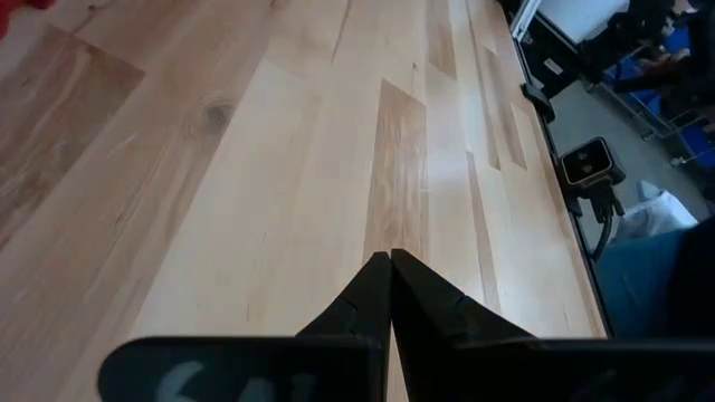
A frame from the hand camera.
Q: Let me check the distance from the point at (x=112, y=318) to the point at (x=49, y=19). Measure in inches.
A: Estimated: 5.5 inches.
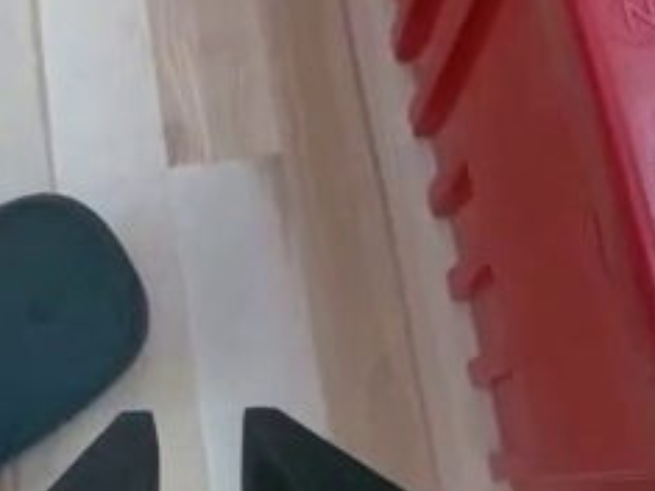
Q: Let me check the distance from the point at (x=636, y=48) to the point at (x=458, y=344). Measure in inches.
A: Estimated: 7.9 inches.
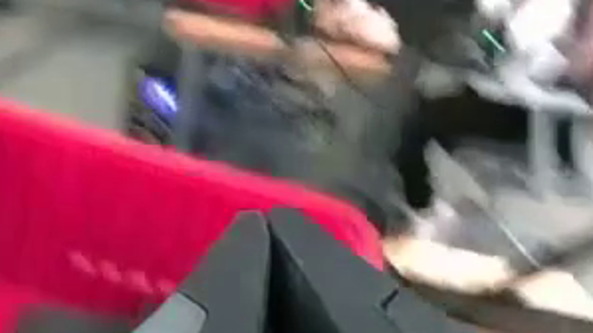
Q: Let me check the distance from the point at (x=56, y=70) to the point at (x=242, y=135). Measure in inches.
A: Estimated: 63.1 inches.
